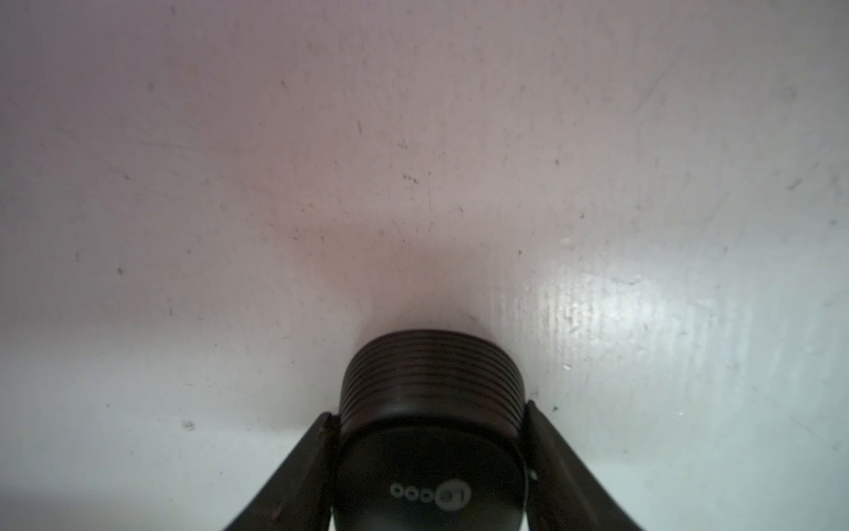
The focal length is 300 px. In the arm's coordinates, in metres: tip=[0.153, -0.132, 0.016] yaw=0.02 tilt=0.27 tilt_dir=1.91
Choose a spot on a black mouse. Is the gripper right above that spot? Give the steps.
Black mouse: at (429, 414)
Spot straight below the gripper: (425, 428)
Offset right in the image ≈ 0.002 m
Offset up in the image ≈ 0.016 m
Image right, in the arm's axes = (cos(yaw), sin(yaw)) = (cos(0.02), sin(0.02)) = (1.000, 0.020)
Image up, in the arm's axes = (-sin(yaw), cos(yaw)) = (-0.020, 1.000)
Move = offset right · image right + offset up · image up = 0.002 · (1.000, 0.020) + 0.016 · (-0.020, 1.000) = (0.002, 0.016) m
Target = tip + move = (0.153, -0.132) + (0.002, 0.016) = (0.155, -0.116) m
Distance to move = √(0.002² + 0.016²) = 0.016 m
Lined up (within 0.02 m)? 0.016 < 0.02, so yes
